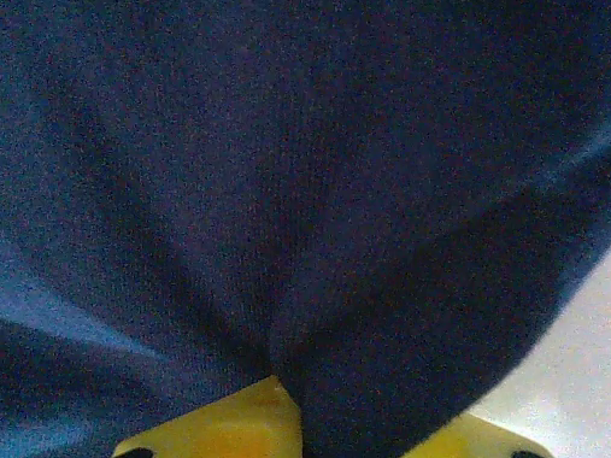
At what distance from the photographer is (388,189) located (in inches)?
3.27

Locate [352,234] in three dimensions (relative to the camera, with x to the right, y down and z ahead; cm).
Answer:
(0.9, 0.1, 8.6)

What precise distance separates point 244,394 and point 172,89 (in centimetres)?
5.7

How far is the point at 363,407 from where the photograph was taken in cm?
7.4

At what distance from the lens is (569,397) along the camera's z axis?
93 mm

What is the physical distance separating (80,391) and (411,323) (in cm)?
8.0

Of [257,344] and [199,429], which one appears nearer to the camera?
[199,429]

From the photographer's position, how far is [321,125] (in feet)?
0.281

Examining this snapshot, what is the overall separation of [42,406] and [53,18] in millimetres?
87

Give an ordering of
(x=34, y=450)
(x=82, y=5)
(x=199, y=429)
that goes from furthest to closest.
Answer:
(x=34, y=450) → (x=82, y=5) → (x=199, y=429)

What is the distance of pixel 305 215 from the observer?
91 millimetres

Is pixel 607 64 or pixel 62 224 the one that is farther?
pixel 62 224

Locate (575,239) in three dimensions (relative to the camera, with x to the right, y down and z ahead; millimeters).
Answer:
(47, 2, 79)

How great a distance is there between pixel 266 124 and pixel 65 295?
61 mm

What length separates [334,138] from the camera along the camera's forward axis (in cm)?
8.6

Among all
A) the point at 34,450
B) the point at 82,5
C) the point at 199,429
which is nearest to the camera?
the point at 199,429

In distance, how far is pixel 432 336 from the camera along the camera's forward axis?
0.261 ft

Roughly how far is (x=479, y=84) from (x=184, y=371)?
0.271ft

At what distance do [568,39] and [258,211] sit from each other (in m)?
0.061

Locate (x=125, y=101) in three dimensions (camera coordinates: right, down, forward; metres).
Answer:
(-0.035, -0.025, 0.094)

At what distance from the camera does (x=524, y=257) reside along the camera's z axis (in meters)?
0.080

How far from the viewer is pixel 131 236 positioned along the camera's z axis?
0.101m
